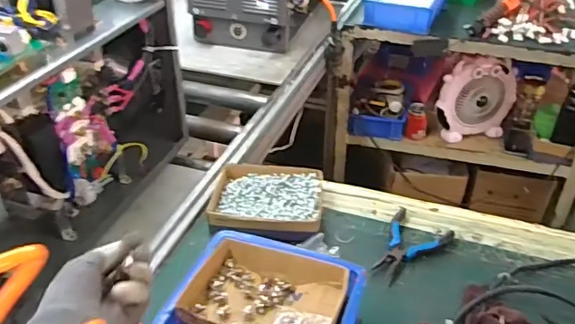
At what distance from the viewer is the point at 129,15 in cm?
85.9

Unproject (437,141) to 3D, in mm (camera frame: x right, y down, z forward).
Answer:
(537, -73, 1870)

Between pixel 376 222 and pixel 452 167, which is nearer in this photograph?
pixel 376 222

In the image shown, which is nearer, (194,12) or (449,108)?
(194,12)

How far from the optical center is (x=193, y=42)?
1543mm

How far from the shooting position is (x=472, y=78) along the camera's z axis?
5.713 feet

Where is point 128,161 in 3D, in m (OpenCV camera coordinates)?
(-0.288, -0.001, 0.947)

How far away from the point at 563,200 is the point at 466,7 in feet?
2.444

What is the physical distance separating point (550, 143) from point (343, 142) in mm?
693

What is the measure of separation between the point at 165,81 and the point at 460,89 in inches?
43.34

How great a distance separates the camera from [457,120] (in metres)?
1.815

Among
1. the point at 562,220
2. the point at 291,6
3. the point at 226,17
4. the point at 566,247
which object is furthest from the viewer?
the point at 562,220

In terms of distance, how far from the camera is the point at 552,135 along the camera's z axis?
5.572ft

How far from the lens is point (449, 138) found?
1829 millimetres

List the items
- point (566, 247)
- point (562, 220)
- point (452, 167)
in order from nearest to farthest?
point (566, 247) → point (562, 220) → point (452, 167)

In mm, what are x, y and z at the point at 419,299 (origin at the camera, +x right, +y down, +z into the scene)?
(183, 190, 721)

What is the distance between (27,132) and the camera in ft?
2.256

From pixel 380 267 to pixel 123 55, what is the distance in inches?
21.39

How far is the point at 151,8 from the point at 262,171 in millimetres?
333

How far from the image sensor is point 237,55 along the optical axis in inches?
58.20

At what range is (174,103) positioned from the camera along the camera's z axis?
3.381ft

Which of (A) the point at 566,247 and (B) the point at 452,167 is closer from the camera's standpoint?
(A) the point at 566,247

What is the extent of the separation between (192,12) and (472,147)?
1.062 m
